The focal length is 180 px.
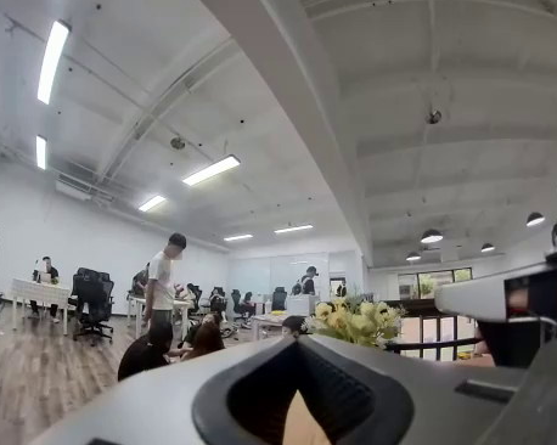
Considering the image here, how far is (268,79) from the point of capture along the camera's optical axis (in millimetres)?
873

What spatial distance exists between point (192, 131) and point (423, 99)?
3530mm

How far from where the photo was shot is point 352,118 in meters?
2.552

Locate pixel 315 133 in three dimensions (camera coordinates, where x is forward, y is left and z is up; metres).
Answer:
(1.218, -0.249, 0.625)

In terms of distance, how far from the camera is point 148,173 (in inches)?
146.74

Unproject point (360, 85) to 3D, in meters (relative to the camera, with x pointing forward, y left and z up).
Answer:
(1.969, -1.000, 1.770)

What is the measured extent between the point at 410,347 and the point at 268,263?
4877 millimetres

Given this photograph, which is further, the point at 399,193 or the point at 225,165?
the point at 399,193

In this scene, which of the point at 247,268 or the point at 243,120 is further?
the point at 247,268

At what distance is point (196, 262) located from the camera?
5485 millimetres

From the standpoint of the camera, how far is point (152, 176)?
385.6 cm

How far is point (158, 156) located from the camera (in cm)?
327.5

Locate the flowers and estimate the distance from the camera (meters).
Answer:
[355,320], 0.322 meters

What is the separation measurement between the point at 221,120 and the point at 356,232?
2.899 meters

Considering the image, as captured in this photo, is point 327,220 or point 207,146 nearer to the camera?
point 207,146

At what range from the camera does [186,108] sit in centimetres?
237.0

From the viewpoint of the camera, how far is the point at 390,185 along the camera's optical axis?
3.883 meters

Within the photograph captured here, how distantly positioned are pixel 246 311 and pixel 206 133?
4.384 metres
